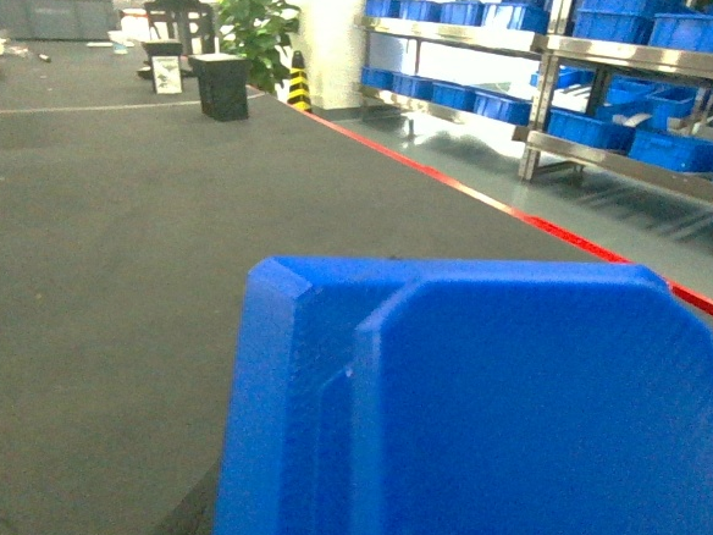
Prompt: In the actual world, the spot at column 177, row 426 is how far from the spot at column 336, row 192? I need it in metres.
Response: 0.524

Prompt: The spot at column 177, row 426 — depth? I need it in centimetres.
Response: 36.2

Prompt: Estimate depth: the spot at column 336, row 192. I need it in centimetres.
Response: 81.7

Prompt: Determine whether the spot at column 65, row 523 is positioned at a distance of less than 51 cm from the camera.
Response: Yep

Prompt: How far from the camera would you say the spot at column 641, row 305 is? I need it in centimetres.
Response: 7.1

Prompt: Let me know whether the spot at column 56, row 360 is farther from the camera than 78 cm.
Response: Nope

